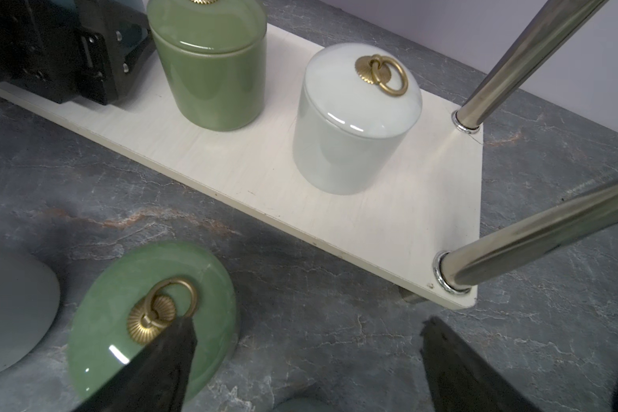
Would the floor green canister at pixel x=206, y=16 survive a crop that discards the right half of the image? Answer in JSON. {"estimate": "yes"}
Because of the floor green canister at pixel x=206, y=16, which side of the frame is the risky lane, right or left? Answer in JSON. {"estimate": "left"}
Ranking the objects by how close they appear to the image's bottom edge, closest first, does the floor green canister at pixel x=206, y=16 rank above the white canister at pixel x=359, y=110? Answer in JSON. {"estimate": "no"}
